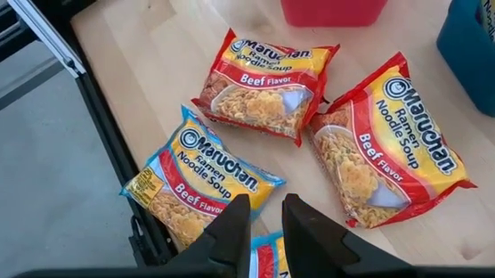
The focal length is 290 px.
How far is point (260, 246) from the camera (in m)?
0.27
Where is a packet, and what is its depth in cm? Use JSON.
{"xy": [264, 85], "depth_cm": 29.7}
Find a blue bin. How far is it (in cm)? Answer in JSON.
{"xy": [488, 77], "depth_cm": 26.7}
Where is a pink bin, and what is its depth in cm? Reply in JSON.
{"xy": [349, 13], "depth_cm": 32.6}
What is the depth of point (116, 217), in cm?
128.2
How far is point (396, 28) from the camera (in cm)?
33.6
